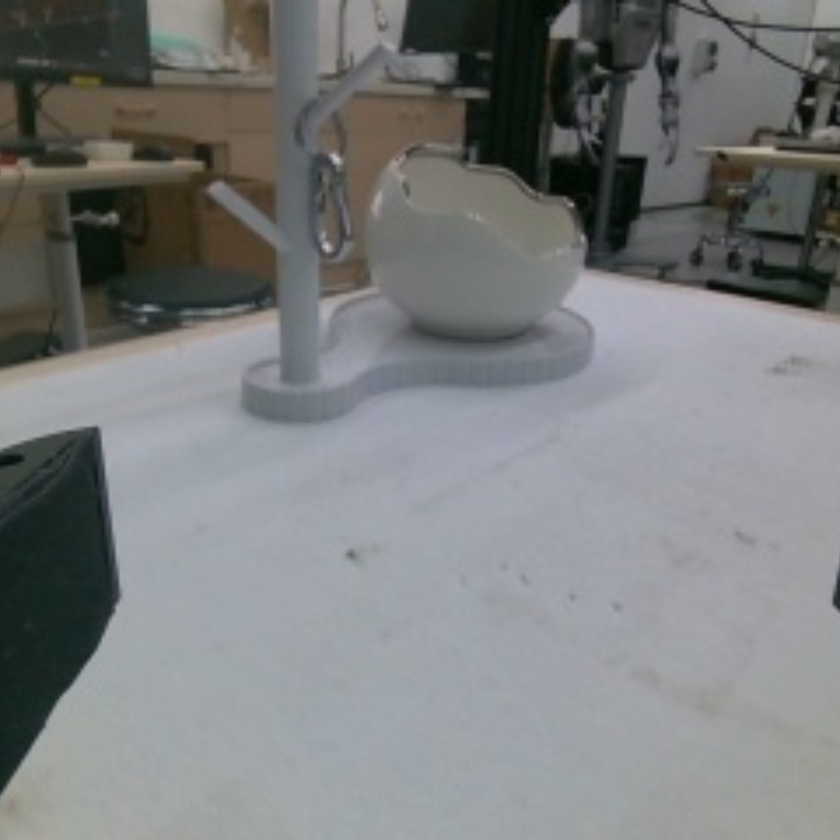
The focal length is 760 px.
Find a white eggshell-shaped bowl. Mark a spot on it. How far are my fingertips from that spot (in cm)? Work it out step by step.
Where the fingertips would meet: pixel (469, 462), depth ≈ 11.2 cm
White eggshell-shaped bowl: pixel (474, 236), depth ≈ 40.4 cm
Ahead = object depth − fingertip depth = 40.4 − 11.2 = 29.2 cm
Right of the fingertips ≈ 3.1 cm
Down from the fingertips ≈ -10.3 cm
Total distance = √(ahead² + right² + down²) = √(29.2² + 3.1² + (-10.3)²) = 31.1 cm
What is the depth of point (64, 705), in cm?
18.8
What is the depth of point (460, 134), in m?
3.478
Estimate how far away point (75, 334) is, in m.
1.981
